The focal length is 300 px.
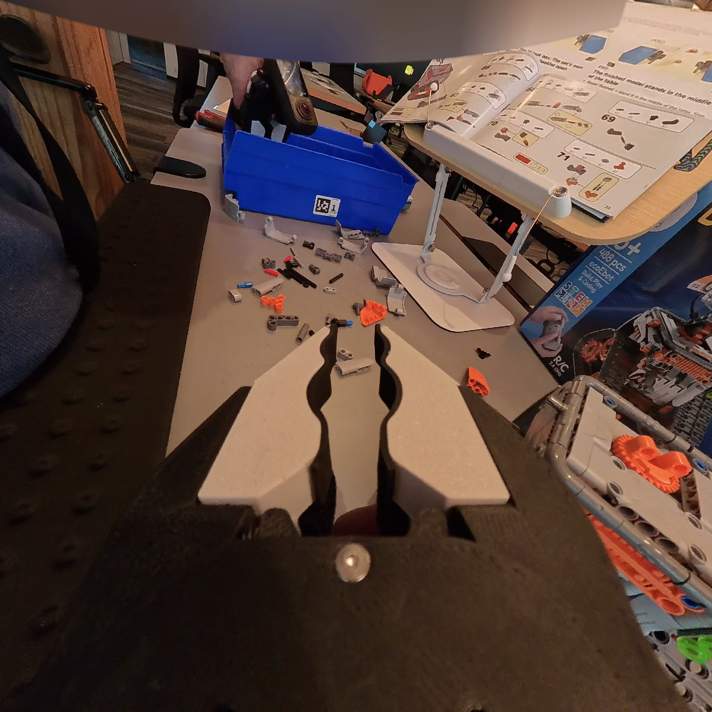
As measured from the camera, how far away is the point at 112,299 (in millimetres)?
239

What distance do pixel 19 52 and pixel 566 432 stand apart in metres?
0.80

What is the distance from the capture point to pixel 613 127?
11.98 inches

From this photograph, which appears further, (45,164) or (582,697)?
(45,164)

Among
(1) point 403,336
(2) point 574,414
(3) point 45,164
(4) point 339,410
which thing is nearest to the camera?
(2) point 574,414

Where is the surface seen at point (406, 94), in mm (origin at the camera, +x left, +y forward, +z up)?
(-77, 451, 395)

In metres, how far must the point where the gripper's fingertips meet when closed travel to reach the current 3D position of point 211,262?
0.27

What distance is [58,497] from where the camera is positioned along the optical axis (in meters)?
0.15

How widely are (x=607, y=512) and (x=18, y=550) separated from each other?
0.25 m

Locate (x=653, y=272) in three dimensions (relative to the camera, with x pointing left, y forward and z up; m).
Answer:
(-0.302, 0.303, 0.085)

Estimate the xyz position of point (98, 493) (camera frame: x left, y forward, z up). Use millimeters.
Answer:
(132, 153, -70)

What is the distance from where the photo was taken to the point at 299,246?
433 millimetres

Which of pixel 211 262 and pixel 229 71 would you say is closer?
pixel 211 262

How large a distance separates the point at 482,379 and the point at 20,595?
1.143ft

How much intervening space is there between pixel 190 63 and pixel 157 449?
7.506 ft

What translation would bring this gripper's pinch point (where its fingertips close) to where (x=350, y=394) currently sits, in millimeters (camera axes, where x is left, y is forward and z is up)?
(5, 119, -49)

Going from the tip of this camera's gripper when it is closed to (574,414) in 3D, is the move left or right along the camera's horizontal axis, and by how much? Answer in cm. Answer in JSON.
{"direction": "right", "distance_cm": 11.2}

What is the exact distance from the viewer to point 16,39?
424 millimetres

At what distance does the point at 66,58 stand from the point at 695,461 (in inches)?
35.17

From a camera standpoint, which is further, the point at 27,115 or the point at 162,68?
the point at 162,68

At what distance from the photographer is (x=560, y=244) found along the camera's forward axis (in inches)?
72.25

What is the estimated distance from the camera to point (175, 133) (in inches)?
111.13

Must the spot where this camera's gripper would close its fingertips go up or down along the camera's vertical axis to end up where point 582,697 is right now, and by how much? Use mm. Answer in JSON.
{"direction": "down", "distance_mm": 57}

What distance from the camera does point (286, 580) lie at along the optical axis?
0.155 ft

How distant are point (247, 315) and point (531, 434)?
0.26 metres

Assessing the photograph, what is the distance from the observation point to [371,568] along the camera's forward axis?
0.163 feet

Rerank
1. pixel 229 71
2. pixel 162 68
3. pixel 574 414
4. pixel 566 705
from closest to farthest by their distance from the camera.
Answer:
1. pixel 566 705
2. pixel 574 414
3. pixel 229 71
4. pixel 162 68
